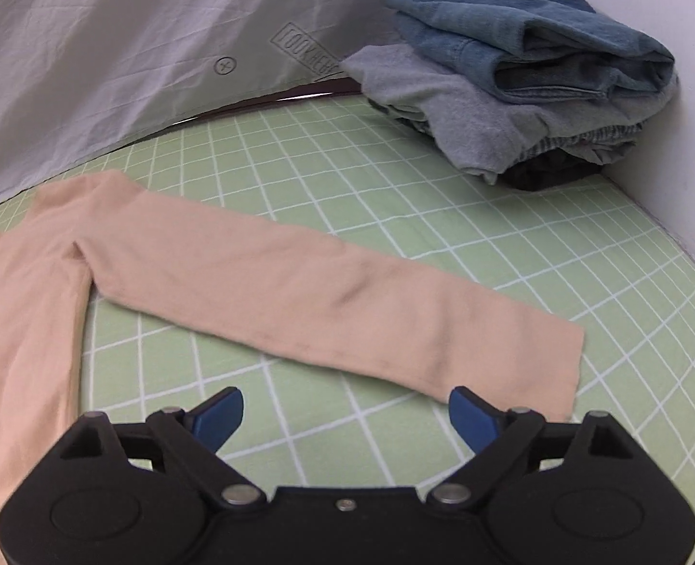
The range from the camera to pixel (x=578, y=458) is 2.3 inches.
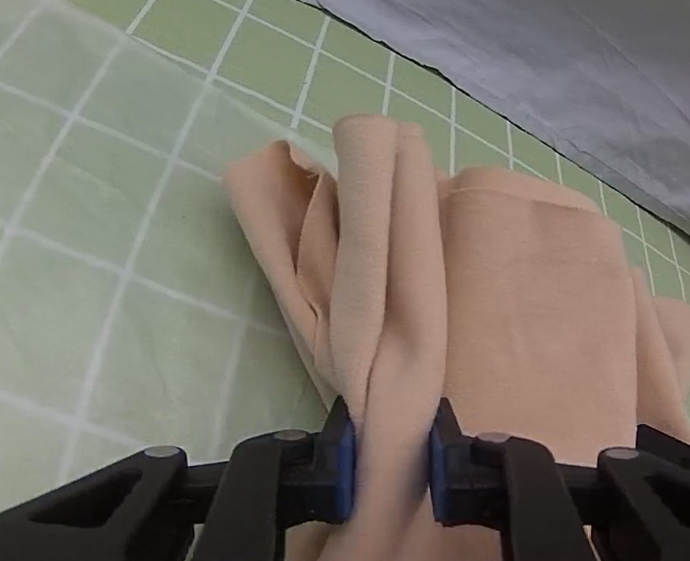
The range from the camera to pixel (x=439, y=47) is 11.7 inches.
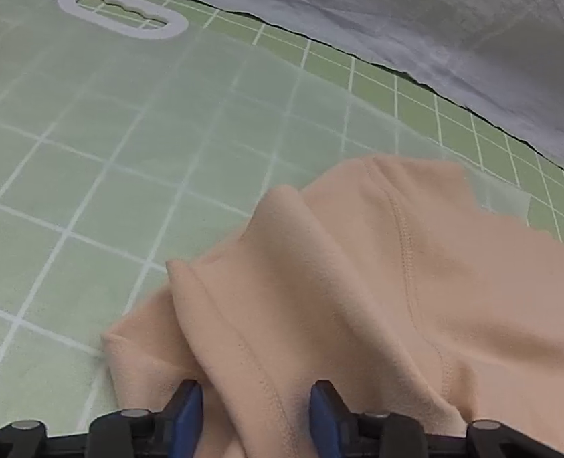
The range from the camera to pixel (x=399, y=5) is 15.5 inches.
